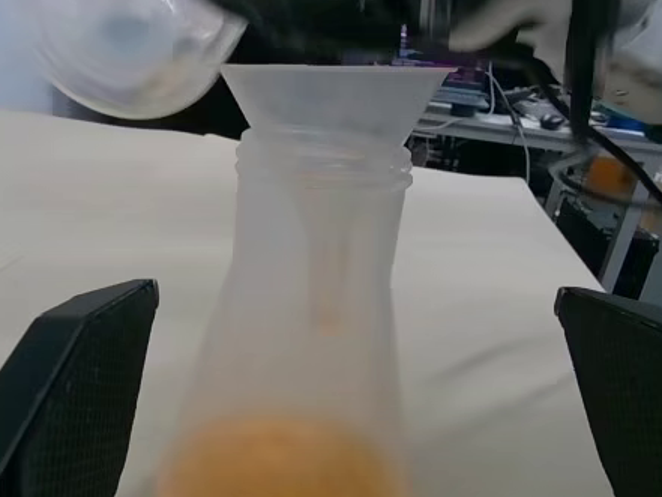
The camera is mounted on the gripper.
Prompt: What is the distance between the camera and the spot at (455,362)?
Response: 327 millimetres

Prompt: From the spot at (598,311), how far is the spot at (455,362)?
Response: 245 millimetres

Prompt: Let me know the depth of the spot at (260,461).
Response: 228 millimetres

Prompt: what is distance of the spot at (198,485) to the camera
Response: 213 millimetres

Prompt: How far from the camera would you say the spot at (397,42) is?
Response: 184 millimetres

